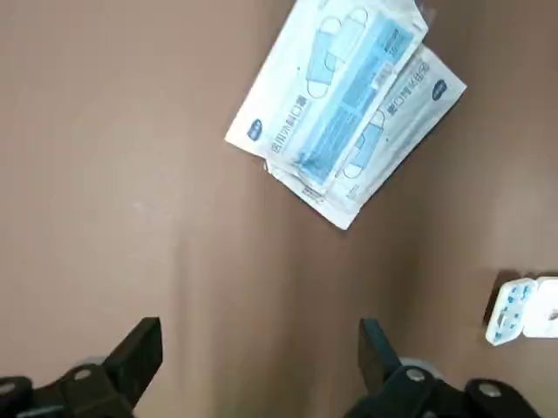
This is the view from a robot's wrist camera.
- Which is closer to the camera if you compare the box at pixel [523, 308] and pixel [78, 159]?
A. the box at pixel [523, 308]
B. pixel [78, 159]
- B
